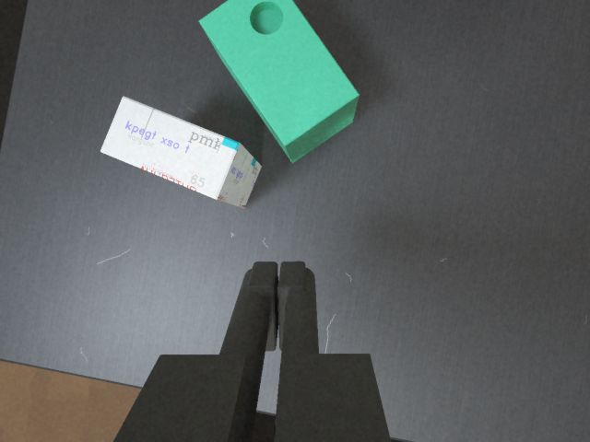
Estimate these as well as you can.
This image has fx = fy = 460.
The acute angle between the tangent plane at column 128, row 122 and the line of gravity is 90°.
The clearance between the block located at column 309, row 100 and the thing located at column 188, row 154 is 1.5 cm.
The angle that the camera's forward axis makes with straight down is 4°.
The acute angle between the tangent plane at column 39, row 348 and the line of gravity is 90°.
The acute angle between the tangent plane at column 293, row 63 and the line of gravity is 90°.
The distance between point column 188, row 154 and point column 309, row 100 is 5.9 cm.
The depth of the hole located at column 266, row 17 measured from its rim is 0.8 cm.
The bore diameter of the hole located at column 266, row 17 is 1.5 cm.
